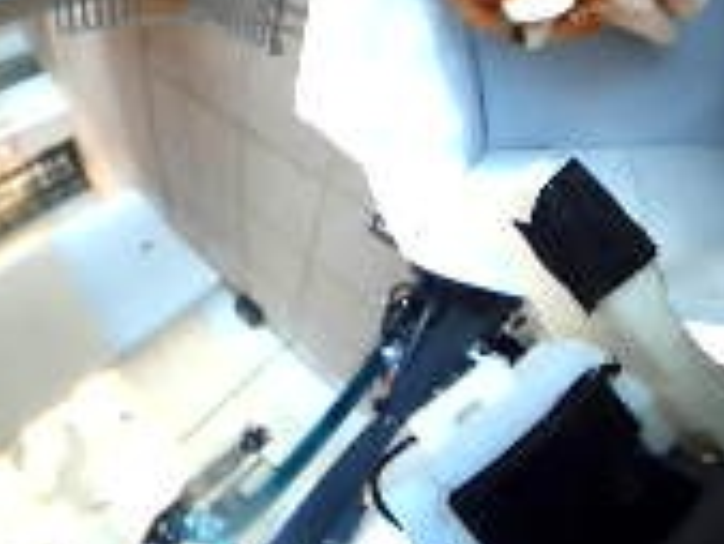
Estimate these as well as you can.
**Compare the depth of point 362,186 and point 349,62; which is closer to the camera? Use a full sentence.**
Between point 349,62 and point 362,186, the nearer to the camera turns out to be point 349,62.

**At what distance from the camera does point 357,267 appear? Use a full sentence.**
The camera's distance to point 357,267 comes out to 1.85 metres.

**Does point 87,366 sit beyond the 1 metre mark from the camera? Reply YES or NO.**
YES

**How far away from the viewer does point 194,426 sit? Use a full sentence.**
The camera sees point 194,426 at a depth of 2.62 metres.

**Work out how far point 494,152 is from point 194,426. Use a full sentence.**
Point 194,426 lies at a distance from point 494,152 of about 3.22 metres.

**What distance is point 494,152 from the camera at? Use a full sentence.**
Looking through the camera, point 494,152 is about 0.24 metres away.

